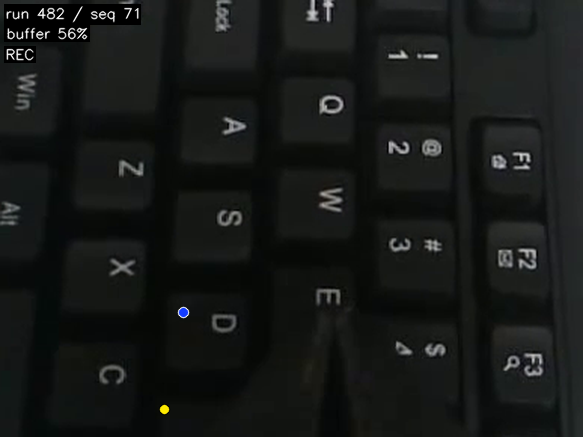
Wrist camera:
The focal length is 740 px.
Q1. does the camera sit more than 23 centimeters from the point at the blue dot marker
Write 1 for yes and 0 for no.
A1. 0

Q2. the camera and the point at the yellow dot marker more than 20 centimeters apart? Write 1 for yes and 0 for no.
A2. 0

